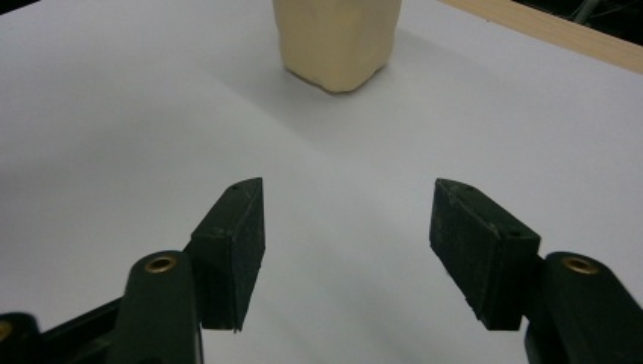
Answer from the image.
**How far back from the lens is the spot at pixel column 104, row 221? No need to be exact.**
0.22 meters

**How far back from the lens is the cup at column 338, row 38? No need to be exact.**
0.23 meters

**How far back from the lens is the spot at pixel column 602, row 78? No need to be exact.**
0.29 meters

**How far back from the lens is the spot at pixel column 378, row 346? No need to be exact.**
0.17 meters

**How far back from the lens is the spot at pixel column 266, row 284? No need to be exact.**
0.19 meters

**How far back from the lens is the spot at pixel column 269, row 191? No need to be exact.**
0.23 meters

